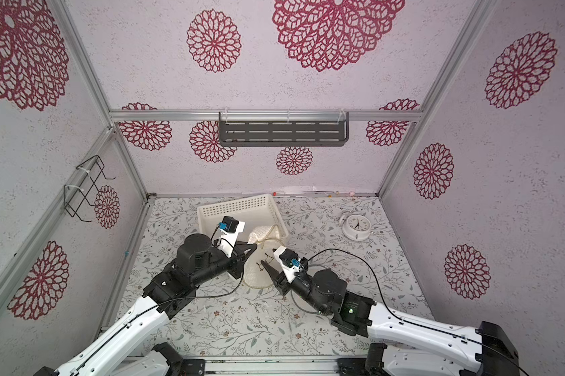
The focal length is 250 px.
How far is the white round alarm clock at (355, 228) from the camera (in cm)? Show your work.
Endpoints: (355, 214), (355, 241)
Real size ≈ 12.1 cm
Size in the image = 241 − 214 = 27 px
Depth = focal length × real size / size in the image = 250 × 12.1 / 27 = 112.0 cm
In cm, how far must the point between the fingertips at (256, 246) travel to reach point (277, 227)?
9.4
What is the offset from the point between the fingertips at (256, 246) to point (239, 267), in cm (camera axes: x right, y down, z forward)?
-4.2, 4.0, -9.1
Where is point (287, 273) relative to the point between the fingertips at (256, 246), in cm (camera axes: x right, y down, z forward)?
7.2, 5.5, -8.6
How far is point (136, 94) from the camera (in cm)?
90.2
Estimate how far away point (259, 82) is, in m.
0.881
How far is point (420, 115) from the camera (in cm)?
94.7
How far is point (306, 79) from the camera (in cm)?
87.8
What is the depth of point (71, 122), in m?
0.774
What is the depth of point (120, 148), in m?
1.031
